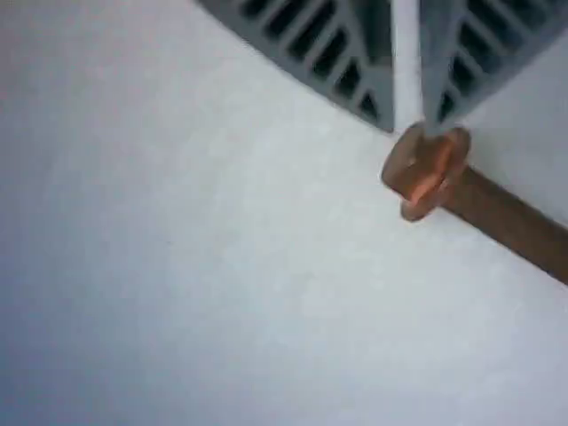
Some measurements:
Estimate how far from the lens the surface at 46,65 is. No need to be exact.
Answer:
0.24 m
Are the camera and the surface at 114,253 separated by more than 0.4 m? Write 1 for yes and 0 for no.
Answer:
0
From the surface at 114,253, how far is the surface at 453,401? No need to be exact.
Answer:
0.16 m
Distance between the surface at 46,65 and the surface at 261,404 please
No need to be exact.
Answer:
0.23 m
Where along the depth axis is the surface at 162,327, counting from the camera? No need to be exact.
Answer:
0.18 m
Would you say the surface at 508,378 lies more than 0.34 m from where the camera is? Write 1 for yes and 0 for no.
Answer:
0
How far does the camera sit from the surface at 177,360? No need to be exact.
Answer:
0.17 m
